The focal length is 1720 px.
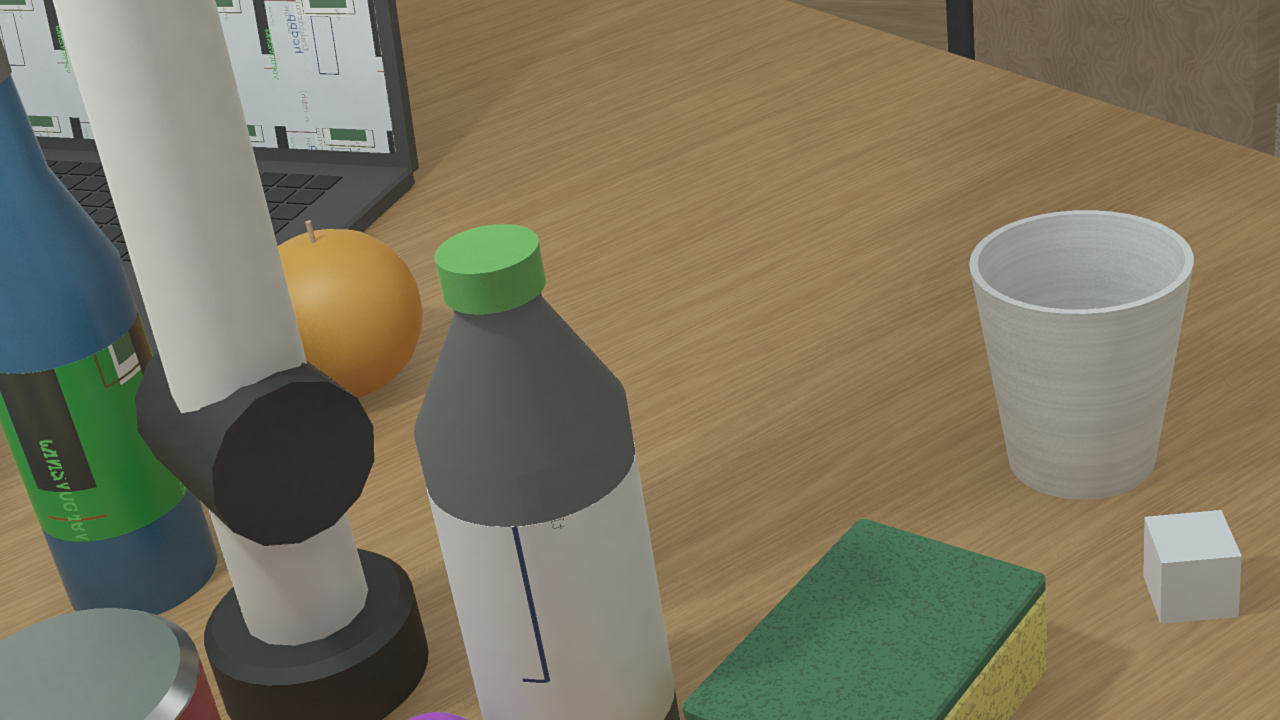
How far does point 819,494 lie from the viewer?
0.680 meters

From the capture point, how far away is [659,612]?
1.804 feet

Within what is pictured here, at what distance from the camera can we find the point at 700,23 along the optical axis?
116.0cm

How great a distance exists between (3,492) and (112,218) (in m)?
0.257

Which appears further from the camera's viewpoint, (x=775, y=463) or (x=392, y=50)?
(x=392, y=50)

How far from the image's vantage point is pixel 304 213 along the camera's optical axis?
0.952 metres

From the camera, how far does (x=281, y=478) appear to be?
544mm

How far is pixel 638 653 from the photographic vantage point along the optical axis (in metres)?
0.538

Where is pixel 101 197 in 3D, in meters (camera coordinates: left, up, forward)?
(0.316, 0.095, 1.009)

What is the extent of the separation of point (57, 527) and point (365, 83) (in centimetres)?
39.7

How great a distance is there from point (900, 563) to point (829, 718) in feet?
0.251

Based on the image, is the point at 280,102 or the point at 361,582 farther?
the point at 280,102

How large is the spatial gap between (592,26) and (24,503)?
22.49 inches

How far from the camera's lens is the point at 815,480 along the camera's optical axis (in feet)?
2.259

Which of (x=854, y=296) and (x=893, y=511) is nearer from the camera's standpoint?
(x=893, y=511)

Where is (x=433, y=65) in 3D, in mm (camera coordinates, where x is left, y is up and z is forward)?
(139, 199, 1161)

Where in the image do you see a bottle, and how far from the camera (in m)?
[538,499], 0.495 m

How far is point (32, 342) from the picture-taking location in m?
0.606
